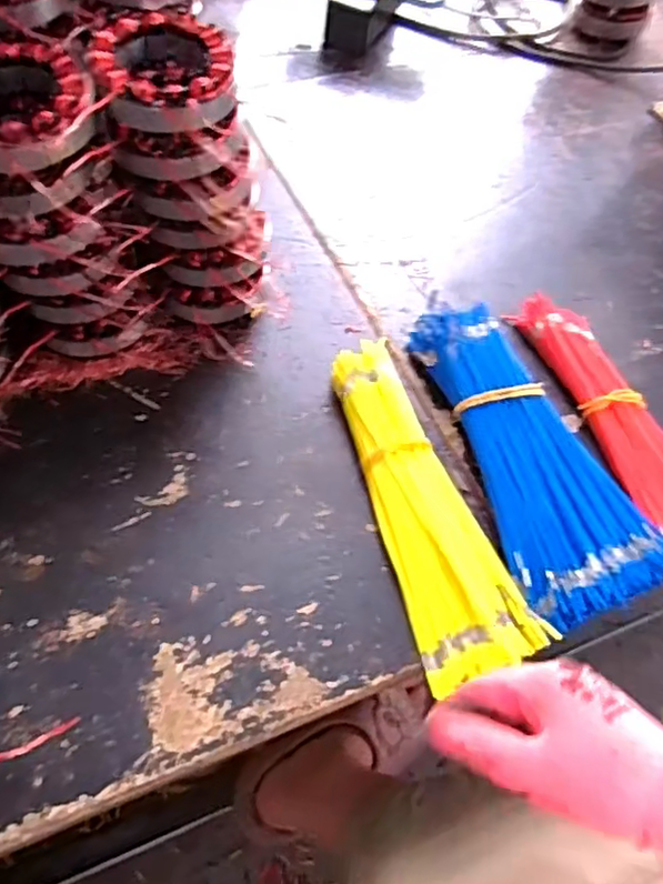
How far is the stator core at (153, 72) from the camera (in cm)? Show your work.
Edge pixels: (87, 61), (234, 61)
Real size ≈ 8.8 cm
Size in pixels = 234 - 87 = 147 px
Focal length ≈ 700 px
Distance = focal length * real size / size in pixels = 700 * 8.8 / 147 = 41.9 cm
